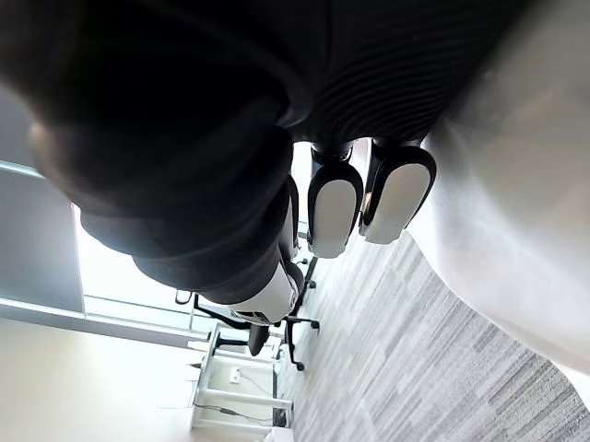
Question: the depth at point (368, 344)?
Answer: roughly 1.085 m

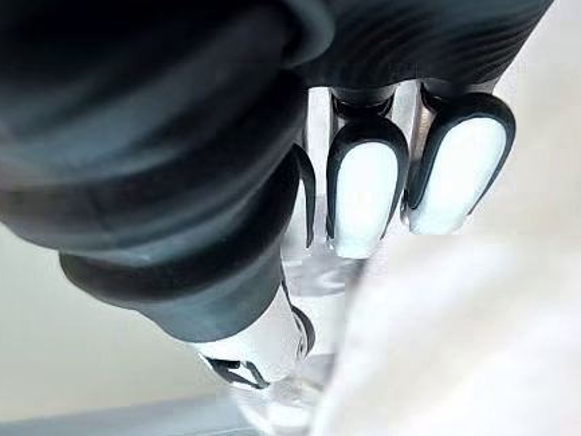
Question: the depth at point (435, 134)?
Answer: roughly 0.085 m

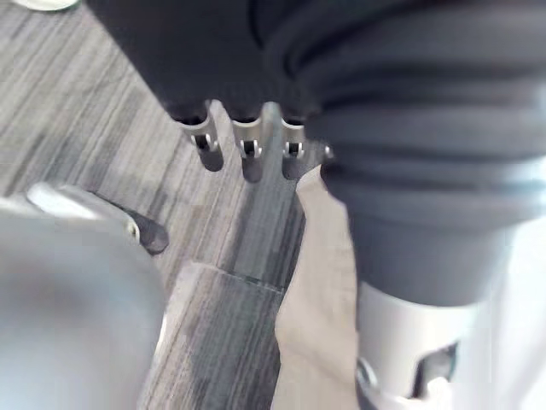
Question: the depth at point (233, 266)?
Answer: roughly 0.554 m

